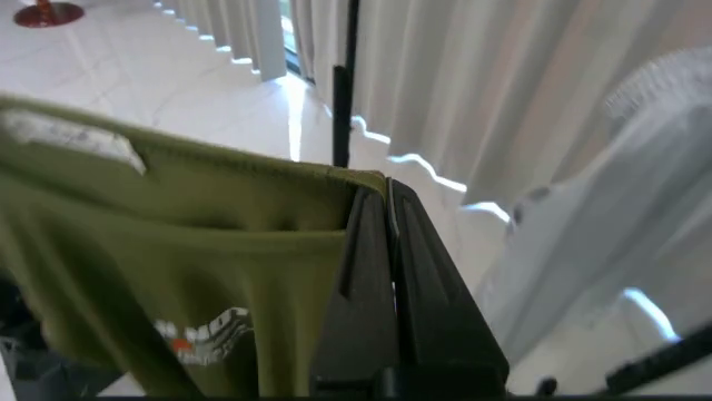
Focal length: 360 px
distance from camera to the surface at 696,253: 0.99 m
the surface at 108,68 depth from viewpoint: 2.13 m
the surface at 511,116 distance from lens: 1.20 m
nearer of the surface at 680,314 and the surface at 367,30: The surface at 680,314
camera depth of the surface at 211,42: 2.31 m
